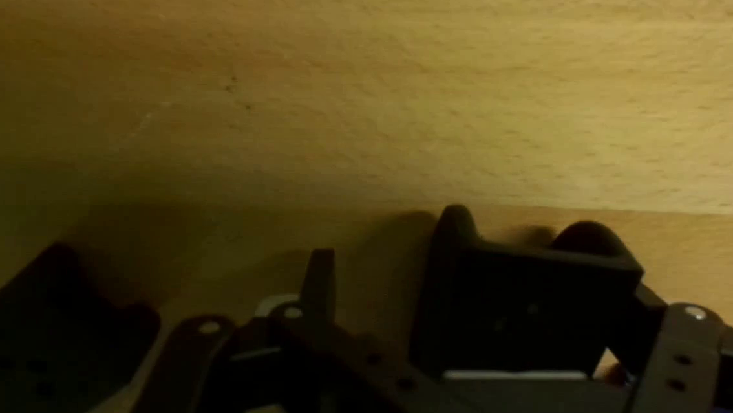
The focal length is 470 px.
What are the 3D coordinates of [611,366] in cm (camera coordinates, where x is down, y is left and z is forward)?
(6.2, -9.5, 18.5)

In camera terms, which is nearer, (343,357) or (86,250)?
(343,357)

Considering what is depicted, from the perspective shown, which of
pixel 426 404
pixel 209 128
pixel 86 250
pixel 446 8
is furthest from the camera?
pixel 86 250

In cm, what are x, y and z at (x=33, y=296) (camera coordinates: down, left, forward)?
(2.7, 9.9, 14.1)

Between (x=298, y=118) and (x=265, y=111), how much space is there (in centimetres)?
1.0

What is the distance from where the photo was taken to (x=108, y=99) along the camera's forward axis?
0.148 meters

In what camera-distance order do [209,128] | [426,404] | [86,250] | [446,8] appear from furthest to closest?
1. [86,250]
2. [209,128]
3. [446,8]
4. [426,404]

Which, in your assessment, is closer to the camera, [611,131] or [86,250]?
[611,131]

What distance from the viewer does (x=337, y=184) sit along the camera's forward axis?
0.158 metres

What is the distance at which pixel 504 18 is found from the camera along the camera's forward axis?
0.428ft

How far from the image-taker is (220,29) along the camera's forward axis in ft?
0.446

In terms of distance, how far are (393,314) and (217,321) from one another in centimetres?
8.8

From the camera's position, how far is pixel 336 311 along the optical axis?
0.184 metres

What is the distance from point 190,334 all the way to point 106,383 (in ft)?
0.231

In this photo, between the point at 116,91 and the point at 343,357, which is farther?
the point at 116,91

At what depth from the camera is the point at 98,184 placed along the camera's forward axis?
0.163 metres

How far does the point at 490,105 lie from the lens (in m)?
0.143

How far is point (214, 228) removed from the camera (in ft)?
0.554

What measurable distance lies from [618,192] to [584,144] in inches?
0.87

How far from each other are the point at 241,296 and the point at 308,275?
2.32 inches

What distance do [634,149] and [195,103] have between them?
137 mm

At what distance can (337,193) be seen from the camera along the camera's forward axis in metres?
0.159

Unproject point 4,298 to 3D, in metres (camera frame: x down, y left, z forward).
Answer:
(0.027, 0.107, 0.140)
